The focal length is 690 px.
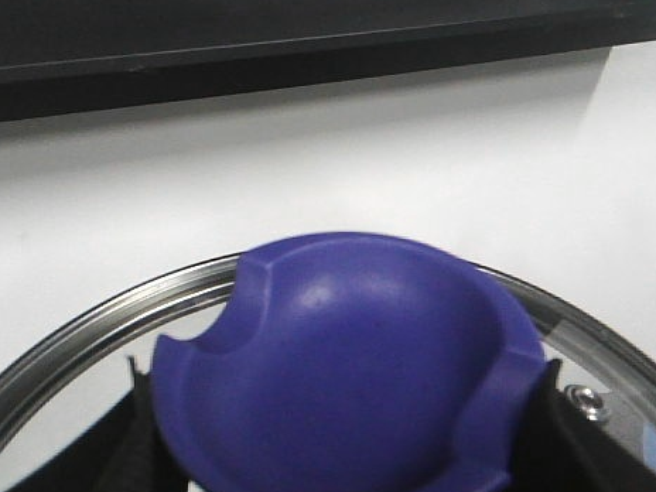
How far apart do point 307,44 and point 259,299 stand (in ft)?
0.676

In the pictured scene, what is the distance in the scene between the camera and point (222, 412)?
4.16 inches

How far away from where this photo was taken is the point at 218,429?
0.103 m

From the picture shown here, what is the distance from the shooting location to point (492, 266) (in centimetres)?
48.8

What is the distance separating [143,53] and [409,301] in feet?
0.656

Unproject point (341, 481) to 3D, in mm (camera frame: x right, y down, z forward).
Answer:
(2, 34, 104)

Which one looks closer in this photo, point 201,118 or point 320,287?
point 320,287

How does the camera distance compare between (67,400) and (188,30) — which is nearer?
(67,400)

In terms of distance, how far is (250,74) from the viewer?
30.2 cm

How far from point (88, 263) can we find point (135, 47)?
14.0 centimetres

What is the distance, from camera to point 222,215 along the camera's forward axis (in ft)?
1.304

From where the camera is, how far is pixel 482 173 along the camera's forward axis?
0.456m

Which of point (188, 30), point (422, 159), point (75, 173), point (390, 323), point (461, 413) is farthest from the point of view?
point (422, 159)

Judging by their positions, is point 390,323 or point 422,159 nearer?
point 390,323

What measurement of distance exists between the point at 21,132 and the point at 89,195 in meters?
0.045

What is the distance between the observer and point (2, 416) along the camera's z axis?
15.9 centimetres

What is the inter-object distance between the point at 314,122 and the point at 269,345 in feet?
0.962

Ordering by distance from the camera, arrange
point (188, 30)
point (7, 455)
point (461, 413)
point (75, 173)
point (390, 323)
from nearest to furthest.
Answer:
point (7, 455)
point (461, 413)
point (390, 323)
point (188, 30)
point (75, 173)

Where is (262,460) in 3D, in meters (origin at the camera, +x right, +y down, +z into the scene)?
(-0.009, 0.031, 0.103)

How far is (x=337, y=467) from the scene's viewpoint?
0.347ft

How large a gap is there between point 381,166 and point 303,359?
317mm

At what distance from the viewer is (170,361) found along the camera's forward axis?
0.345 feet

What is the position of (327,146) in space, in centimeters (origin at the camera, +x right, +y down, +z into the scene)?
(0.0, -5.8, 40.6)
